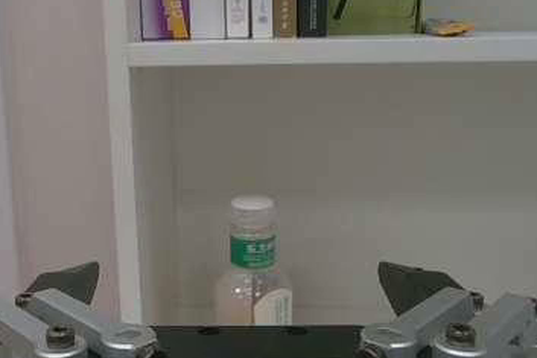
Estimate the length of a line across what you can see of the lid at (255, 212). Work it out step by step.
Actual size ≈ 3.7 cm
Edge pixels: (231, 212), (274, 212)
Apparent size = 274 - 231 = 43 px
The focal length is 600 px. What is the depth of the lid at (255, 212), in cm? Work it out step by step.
Distance from the camera = focal length * actual size / apparent size = 600 * 3.7 / 43 = 51.6 cm
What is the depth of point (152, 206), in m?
0.581
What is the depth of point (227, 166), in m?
0.729
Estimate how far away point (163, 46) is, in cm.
47.0
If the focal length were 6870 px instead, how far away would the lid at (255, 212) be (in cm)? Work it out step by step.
Distance from the camera = focal length * actual size / apparent size = 6870 * 3.7 / 43 = 591.1 cm
